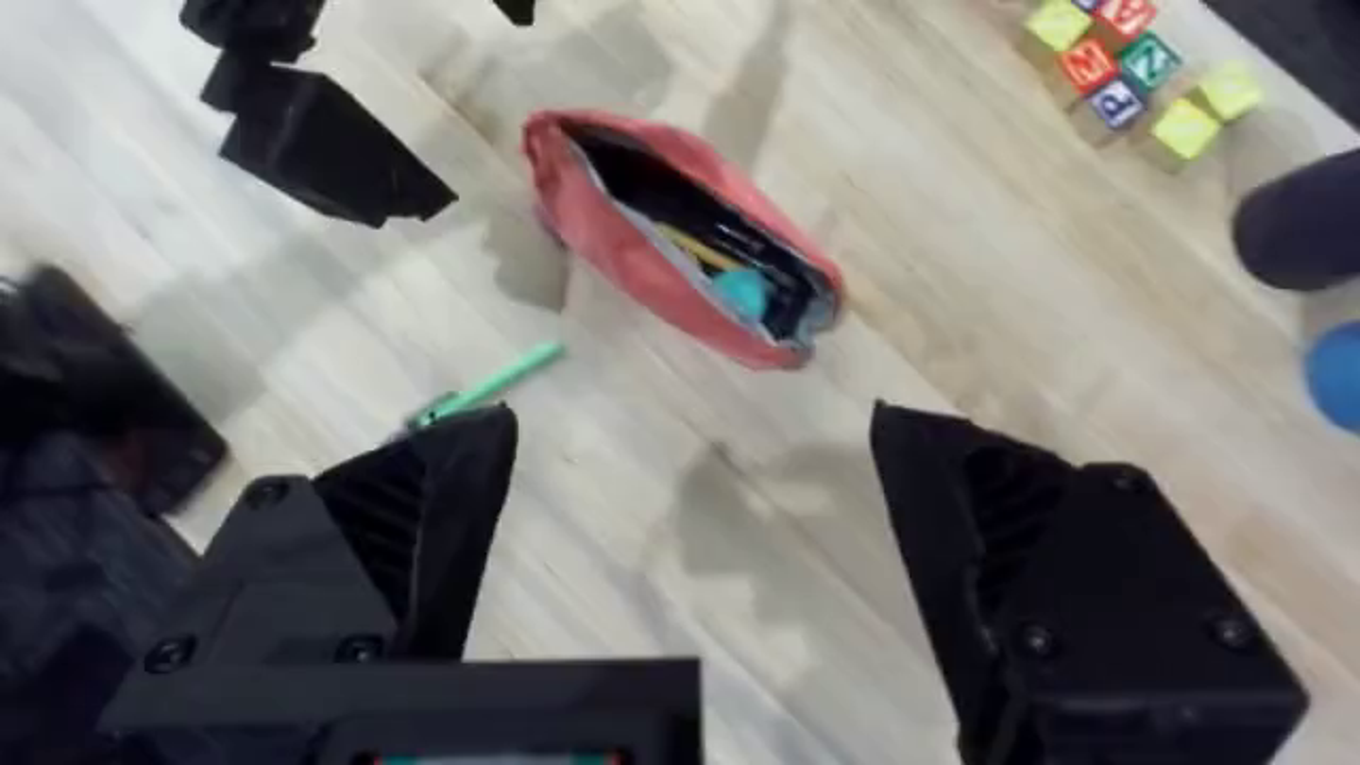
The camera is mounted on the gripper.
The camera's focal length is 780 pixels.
longest extent of the bag at (x=640, y=179) = 0.22 m
the bag at (x=640, y=179) physical width = 0.10 m
camera range to the bag at (x=640, y=179) = 0.51 m
